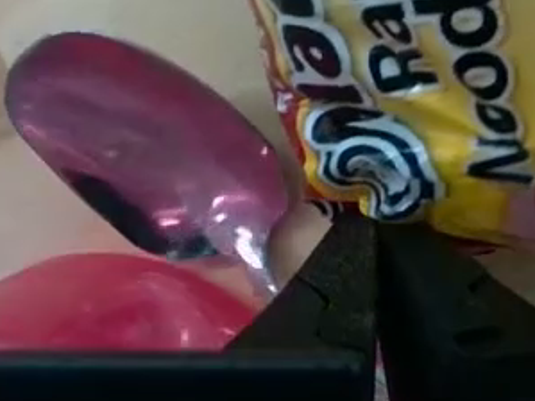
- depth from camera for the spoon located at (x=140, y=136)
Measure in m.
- Approx. 0.100 m
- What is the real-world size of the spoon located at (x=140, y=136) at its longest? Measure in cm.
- Approx. 5.5 cm
